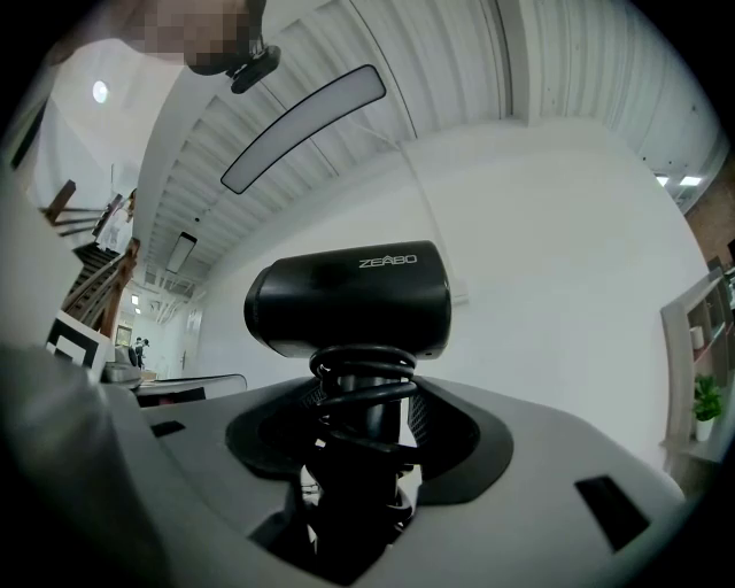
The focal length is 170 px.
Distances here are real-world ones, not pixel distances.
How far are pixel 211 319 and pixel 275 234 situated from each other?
1396mm

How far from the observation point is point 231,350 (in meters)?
1.256

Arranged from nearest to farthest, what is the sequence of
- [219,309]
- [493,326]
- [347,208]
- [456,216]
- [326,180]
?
1. [493,326]
2. [456,216]
3. [347,208]
4. [326,180]
5. [219,309]

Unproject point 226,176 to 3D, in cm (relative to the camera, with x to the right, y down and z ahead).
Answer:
(-94.2, -77.2, 83.0)

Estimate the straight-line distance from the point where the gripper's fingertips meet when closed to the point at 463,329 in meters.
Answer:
0.595

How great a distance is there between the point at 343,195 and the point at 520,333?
4.224 ft

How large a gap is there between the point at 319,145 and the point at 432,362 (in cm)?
156.5

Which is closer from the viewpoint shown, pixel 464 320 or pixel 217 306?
pixel 464 320

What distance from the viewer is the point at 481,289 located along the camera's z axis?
588 millimetres

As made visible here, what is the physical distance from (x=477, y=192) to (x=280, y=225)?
61.04 inches

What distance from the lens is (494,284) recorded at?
1.877 ft

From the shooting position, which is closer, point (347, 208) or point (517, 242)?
point (517, 242)

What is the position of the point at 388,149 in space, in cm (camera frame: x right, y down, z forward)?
(15.7, -110.3, 111.6)

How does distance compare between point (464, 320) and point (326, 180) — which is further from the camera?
point (326, 180)

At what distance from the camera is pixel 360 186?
1104 millimetres

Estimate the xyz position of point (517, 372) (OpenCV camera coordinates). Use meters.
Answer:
(0.504, 0.273, 0.448)

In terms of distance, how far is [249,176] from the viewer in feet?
2.893

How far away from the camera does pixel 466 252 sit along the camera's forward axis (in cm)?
65.6

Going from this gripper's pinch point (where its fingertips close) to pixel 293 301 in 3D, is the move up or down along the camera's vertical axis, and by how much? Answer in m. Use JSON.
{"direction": "up", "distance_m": 0.048}

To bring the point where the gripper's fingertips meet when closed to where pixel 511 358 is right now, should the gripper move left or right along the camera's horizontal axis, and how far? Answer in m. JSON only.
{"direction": "right", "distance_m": 0.497}

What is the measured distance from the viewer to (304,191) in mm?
1437

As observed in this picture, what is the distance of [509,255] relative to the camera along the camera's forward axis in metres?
0.571

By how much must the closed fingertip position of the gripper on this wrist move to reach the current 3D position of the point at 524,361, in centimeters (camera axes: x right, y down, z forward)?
(53.7, 18.2, 34.2)

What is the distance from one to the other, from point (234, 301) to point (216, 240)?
44.58 inches

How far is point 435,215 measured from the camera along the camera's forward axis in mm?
772

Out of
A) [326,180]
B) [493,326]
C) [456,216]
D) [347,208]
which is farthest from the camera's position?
[326,180]

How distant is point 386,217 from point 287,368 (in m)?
1.013
